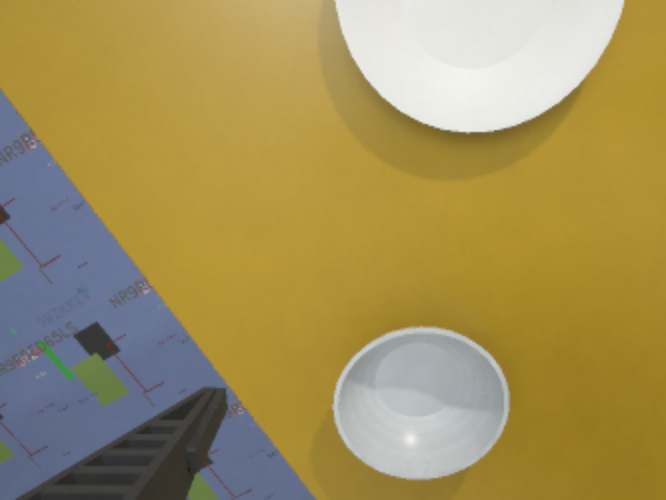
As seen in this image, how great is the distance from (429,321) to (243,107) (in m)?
0.172

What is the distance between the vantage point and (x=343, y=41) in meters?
0.307

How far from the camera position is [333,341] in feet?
1.183

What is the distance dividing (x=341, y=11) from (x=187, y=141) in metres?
0.114

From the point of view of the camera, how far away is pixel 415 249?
0.338m

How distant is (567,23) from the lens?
28.6cm

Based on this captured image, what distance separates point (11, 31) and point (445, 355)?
311 millimetres

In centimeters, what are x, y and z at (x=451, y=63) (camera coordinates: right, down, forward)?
(6.6, -10.1, 30.2)

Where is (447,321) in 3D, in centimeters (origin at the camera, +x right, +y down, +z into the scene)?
(7.5, 4.6, 35.0)

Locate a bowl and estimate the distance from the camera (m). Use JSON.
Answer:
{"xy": [421, 403], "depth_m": 0.365}

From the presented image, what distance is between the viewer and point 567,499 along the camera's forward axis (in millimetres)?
384

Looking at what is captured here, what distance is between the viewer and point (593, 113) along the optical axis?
12.07 inches

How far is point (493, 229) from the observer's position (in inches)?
13.01

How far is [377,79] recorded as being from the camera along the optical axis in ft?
0.963
